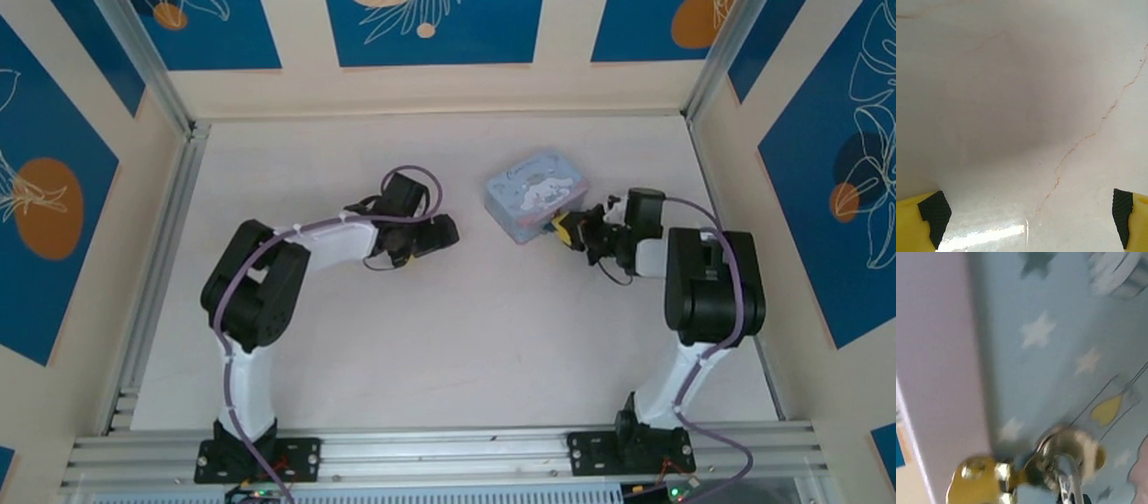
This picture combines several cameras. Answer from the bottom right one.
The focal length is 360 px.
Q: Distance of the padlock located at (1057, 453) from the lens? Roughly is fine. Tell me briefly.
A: It's about 87 millimeters away.
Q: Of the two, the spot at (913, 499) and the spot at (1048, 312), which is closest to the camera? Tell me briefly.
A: The spot at (1048, 312), I think.
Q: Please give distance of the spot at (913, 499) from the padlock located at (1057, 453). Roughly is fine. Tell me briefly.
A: I'd say 858 millimeters.
